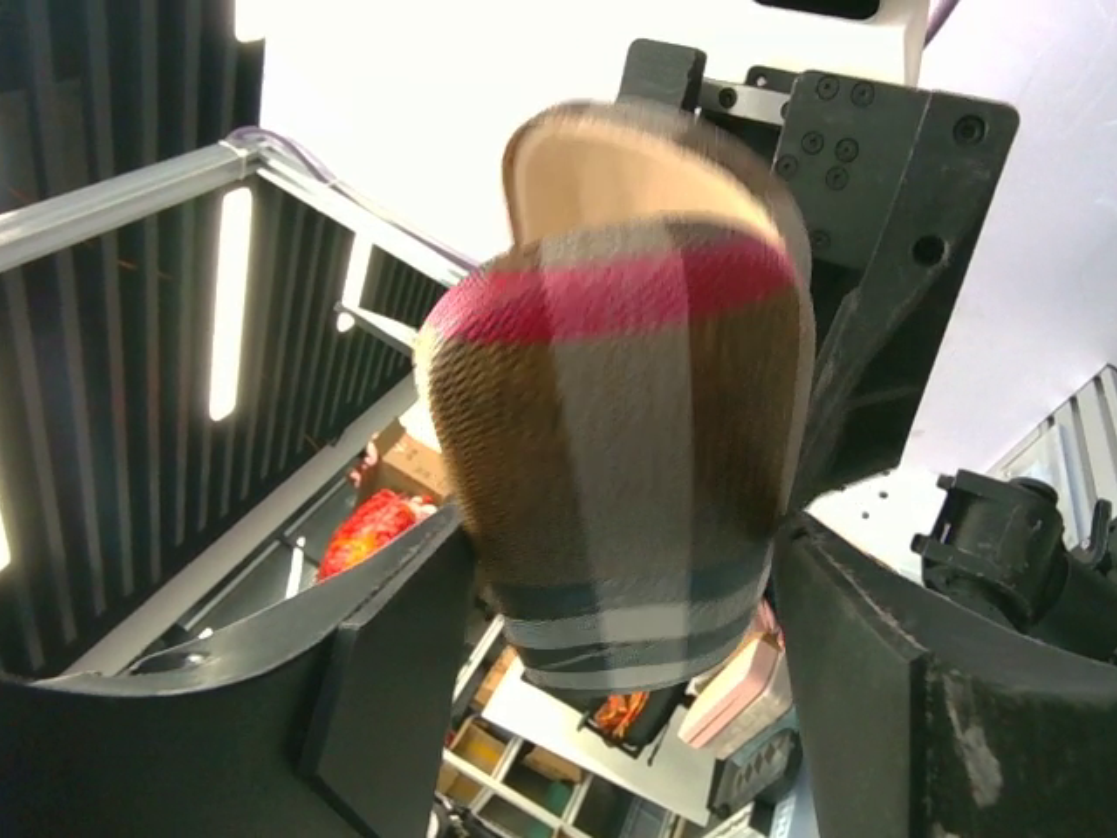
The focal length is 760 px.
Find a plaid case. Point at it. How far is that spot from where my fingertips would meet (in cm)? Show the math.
Where the fingertips would meet: pixel (621, 520), depth: about 14.9 cm
Plaid case: pixel (611, 353), depth: about 11.0 cm
Forward = object depth - fingertip depth = 11.0 - 14.9 = -3.9 cm
Right of the fingertips: about -0.1 cm
Down from the fingertips: about -2.9 cm
Total distance = sqrt(forward^2 + right^2 + down^2) = sqrt((-3.9)^2 + (-0.1)^2 + (-2.9)^2) = 4.9 cm
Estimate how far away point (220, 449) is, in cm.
349.9
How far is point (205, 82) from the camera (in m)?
2.425
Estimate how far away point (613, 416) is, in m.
0.115
